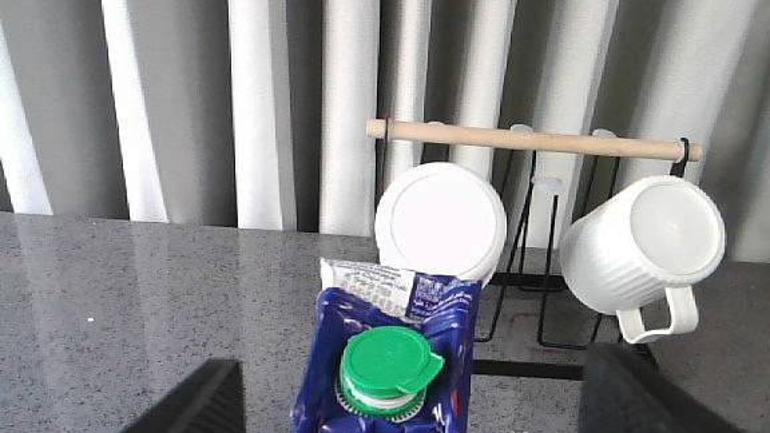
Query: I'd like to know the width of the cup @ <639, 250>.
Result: 11.2 centimetres
